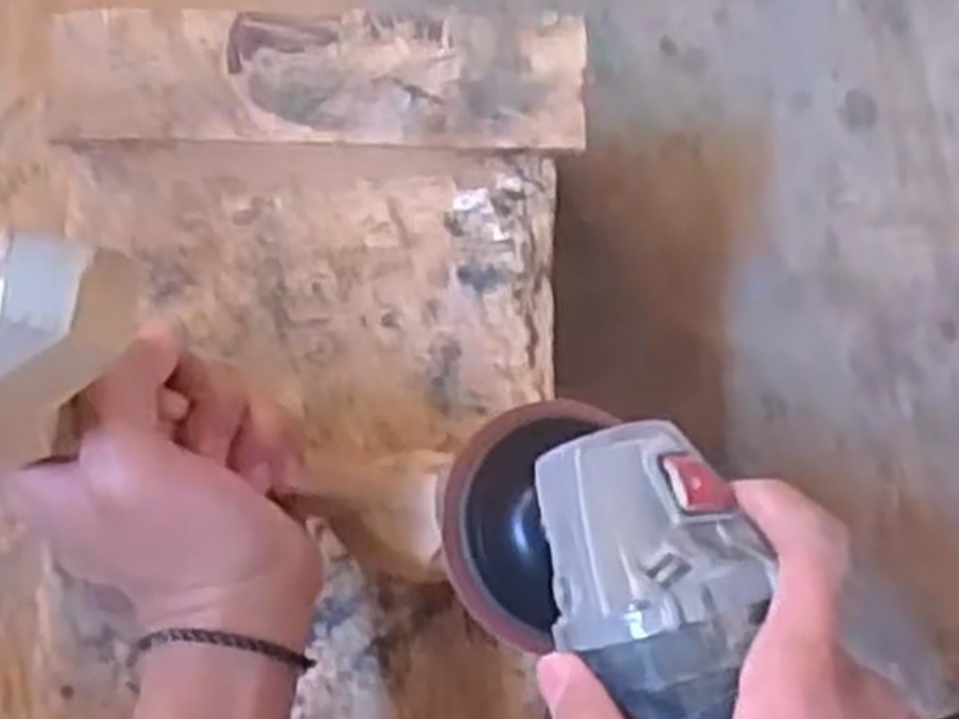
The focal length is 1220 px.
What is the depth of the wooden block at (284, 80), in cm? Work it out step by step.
Opposite edges: (53, 73), (583, 84)
Real span ≈ 22.7 cm
Apparent span = sqrt((583 - 53)^2 + (84 - 73)^2) = 530 px
Depth = focal length * real span / apparent span = 1220 * 22.7 / 530 = 52.3 cm
